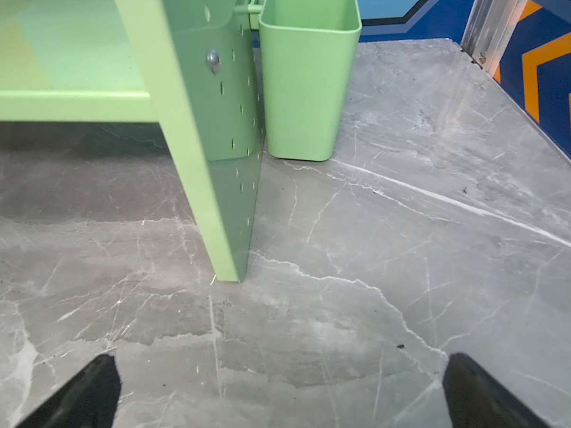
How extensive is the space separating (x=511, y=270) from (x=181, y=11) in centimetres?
22.2

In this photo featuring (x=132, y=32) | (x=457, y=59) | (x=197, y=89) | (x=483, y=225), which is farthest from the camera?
(x=457, y=59)

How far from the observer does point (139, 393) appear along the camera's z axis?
6.61 inches

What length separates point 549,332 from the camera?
181mm

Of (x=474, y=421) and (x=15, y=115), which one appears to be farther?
(x=15, y=115)

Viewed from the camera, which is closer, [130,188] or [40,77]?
[40,77]

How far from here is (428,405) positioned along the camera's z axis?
16.2 centimetres

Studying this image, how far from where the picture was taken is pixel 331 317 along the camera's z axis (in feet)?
0.62

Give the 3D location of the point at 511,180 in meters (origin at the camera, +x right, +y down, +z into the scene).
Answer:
(0.174, -0.025, 0.247)

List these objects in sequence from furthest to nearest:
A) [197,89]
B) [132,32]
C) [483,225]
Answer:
[483,225]
[197,89]
[132,32]

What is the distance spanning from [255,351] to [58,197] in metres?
0.19

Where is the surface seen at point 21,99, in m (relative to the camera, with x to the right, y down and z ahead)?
(-0.089, -0.036, 0.105)

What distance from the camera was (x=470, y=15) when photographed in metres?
0.41

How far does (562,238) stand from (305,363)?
187 mm

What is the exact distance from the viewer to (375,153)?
26.9 cm

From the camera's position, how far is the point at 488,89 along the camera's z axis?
32.4cm

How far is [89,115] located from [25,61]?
39 mm

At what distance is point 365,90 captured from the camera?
329 millimetres

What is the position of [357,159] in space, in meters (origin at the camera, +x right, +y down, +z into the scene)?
(0.060, -0.044, 0.266)

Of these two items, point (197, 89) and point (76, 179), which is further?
point (76, 179)

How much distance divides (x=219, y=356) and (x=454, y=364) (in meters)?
0.12

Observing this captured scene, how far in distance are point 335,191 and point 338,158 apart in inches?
1.38

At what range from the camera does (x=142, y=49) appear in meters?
0.09
